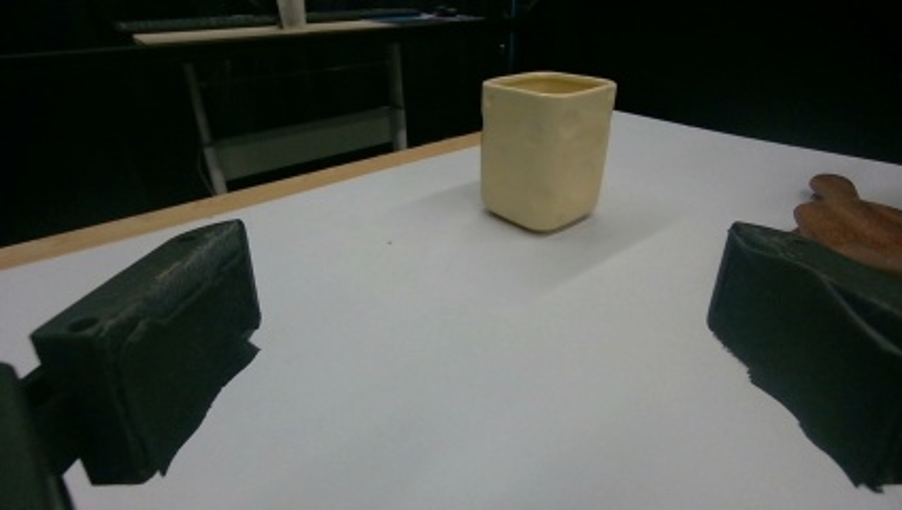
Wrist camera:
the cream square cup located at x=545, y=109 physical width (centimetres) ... 9.7
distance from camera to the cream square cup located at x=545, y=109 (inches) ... 12.5
